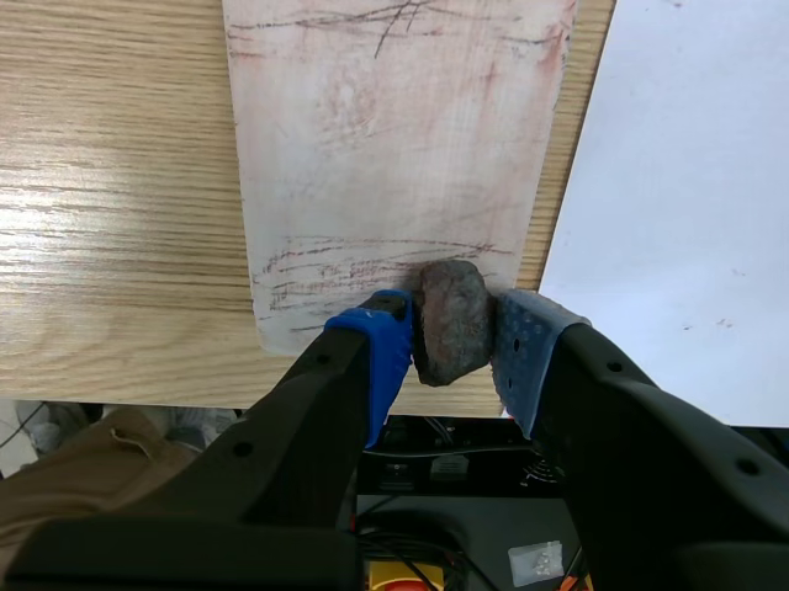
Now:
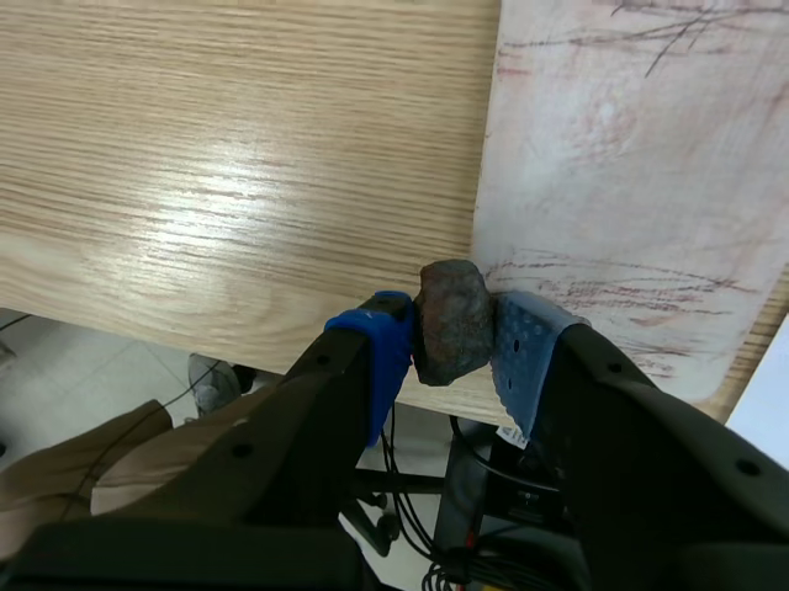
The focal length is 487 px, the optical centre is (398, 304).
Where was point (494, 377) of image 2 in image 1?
on the gripper
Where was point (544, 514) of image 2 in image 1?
[414, 481]
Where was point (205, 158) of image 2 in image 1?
out of view
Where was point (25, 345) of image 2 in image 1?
out of view
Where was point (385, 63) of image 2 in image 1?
[115, 48]
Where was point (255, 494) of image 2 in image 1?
on the gripper
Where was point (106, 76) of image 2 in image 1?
out of view
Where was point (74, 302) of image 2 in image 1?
out of view
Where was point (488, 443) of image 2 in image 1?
hidden
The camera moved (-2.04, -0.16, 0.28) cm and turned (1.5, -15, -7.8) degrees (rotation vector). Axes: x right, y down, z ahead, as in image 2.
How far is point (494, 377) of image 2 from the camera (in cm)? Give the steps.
Same point in image 1: it moves with the camera, so can't triangulate
Estimated depth ≈ 15.2 cm
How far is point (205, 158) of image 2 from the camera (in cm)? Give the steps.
Same point in image 1: out of view, so can't triangulate
Estimated depth ≈ 13.3 cm
